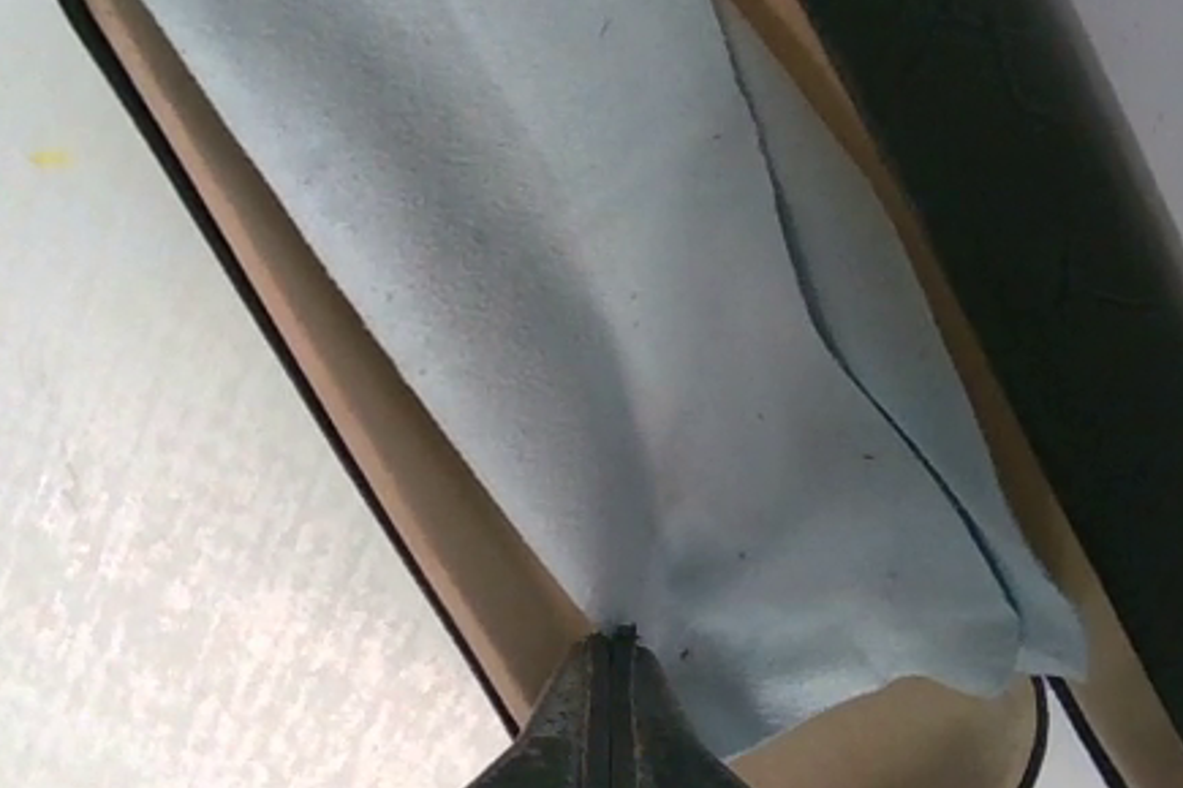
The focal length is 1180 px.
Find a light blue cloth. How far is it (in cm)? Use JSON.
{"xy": [583, 210], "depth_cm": 13.1}
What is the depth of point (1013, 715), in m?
0.154
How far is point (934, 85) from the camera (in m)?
0.092
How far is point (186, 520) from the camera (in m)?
0.161
